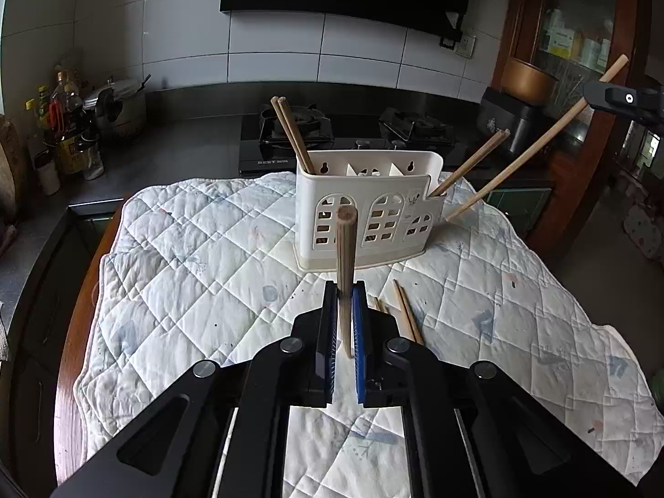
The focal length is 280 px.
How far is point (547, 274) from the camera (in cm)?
41.3
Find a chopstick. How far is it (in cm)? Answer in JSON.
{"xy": [502, 135], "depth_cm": 25.0}
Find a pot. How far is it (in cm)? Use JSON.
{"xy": [525, 81], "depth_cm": 76.4}
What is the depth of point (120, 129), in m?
0.627
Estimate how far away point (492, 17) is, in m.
0.935
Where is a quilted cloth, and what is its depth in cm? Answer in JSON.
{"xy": [199, 273], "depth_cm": 33.2}
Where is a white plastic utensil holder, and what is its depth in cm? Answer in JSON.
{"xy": [387, 187], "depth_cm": 31.1}
